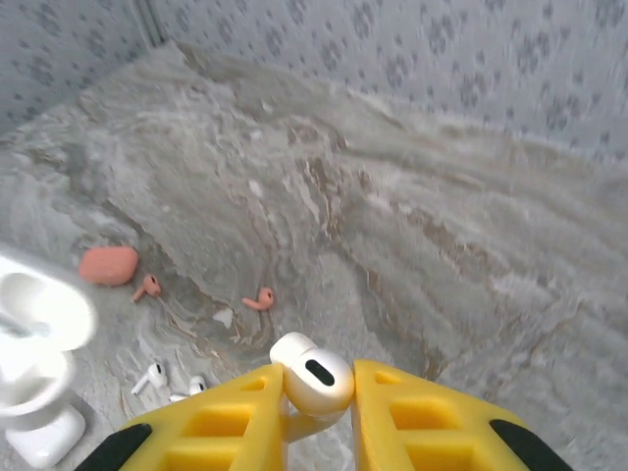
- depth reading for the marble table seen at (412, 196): 45.9 centimetres
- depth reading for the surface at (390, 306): 37.1 centimetres
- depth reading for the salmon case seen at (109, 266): 40.3 centimetres
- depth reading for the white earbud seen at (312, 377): 8.3 centimetres
